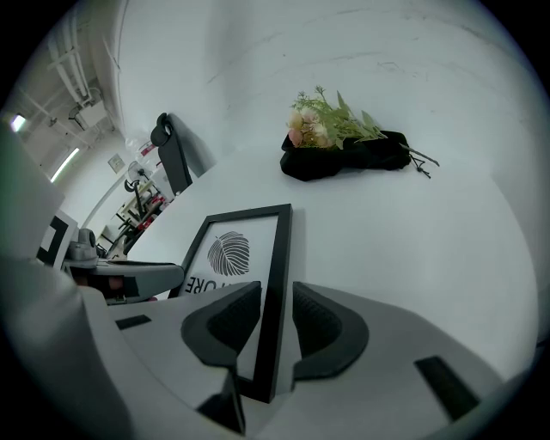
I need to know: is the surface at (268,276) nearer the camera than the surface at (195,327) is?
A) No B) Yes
A
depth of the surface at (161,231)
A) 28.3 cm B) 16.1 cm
A
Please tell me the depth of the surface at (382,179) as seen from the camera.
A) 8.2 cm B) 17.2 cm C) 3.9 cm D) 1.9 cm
B
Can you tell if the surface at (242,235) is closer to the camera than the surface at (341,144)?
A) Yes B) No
A
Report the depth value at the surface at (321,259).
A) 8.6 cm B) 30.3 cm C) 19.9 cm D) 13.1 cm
D
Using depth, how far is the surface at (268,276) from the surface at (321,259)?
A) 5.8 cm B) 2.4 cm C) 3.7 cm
A
